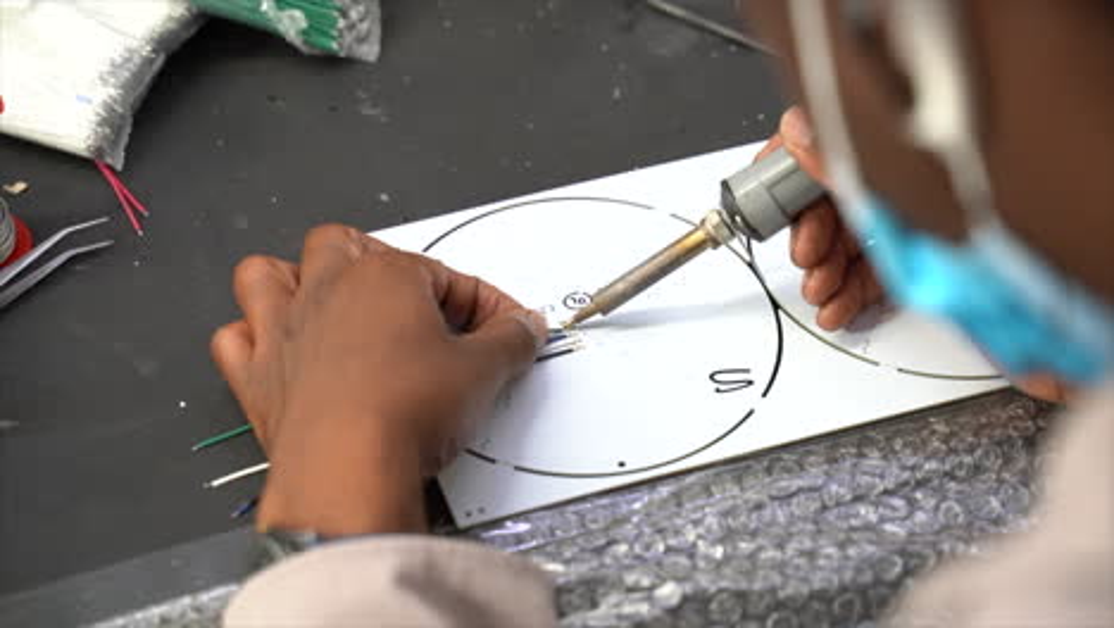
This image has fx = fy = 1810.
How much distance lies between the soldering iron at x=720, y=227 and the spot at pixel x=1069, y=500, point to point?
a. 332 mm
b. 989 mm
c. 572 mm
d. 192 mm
d
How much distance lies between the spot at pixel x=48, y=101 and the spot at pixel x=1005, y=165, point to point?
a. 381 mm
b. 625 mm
a
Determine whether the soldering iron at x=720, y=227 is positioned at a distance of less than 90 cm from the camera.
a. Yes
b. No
a
